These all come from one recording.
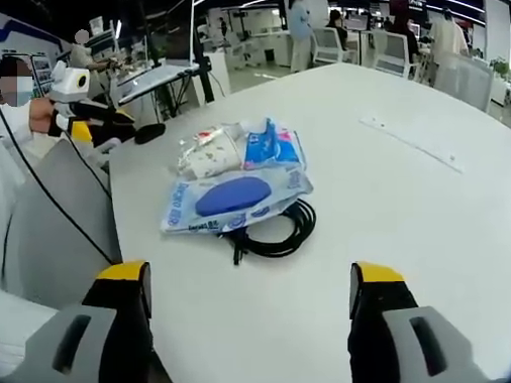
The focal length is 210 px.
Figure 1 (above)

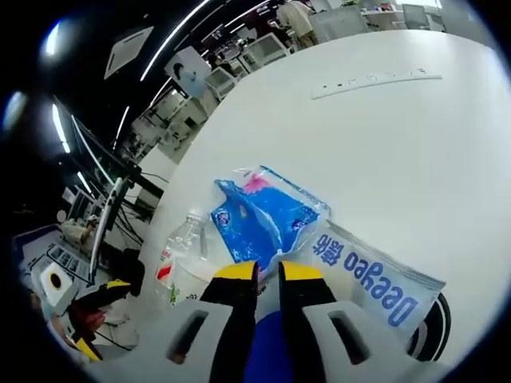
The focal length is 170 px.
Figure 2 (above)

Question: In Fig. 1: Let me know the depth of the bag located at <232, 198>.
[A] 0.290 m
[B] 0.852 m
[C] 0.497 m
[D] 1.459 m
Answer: [A]

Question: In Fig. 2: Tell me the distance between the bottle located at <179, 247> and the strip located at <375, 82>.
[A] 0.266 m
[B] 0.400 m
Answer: [B]

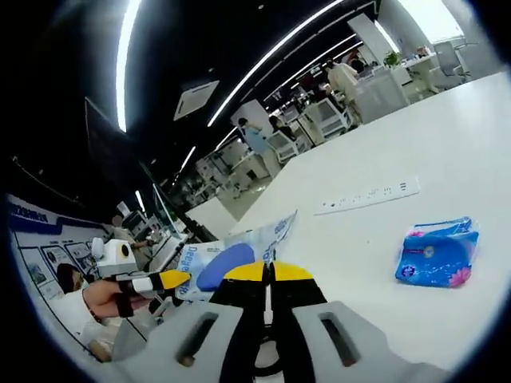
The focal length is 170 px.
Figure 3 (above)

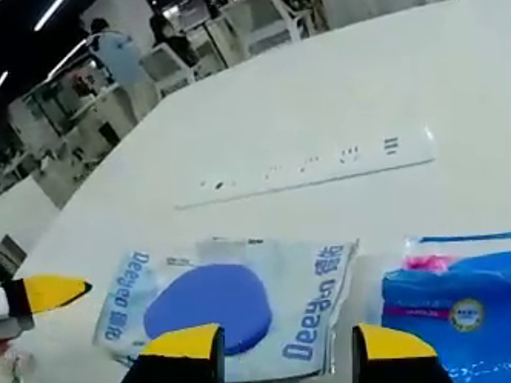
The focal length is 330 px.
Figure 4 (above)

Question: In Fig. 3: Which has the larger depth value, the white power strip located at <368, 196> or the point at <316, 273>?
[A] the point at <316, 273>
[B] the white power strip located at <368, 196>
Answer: [B]

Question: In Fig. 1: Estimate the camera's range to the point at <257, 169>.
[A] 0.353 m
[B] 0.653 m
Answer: [A]

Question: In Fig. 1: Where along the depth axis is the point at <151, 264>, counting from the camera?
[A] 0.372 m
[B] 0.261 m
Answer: [B]

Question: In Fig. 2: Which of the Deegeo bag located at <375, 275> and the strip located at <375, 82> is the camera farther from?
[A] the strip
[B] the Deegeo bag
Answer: [A]

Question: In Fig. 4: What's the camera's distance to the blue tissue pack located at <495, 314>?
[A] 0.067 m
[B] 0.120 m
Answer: [B]

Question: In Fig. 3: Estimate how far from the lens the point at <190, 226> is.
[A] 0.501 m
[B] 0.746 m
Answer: [B]

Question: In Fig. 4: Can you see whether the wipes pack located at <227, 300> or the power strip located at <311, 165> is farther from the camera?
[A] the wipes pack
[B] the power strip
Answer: [B]

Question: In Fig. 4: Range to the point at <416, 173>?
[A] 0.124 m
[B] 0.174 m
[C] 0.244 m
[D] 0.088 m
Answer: [C]

